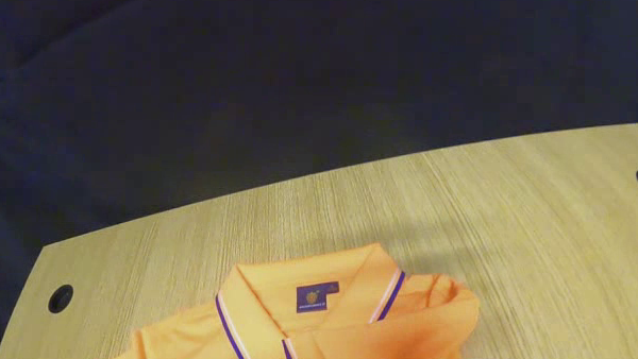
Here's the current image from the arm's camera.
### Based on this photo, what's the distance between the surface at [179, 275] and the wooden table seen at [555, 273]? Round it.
39 centimeters

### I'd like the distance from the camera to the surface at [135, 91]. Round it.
It's roughly 32 centimeters from the lens.

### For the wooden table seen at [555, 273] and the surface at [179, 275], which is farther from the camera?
The surface at [179, 275].

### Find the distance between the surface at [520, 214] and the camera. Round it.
That's 32 centimeters.

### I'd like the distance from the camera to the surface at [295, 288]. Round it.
The surface at [295, 288] sits about 29 centimeters away.

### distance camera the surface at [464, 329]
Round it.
Roughly 21 centimeters from the viewpoint.

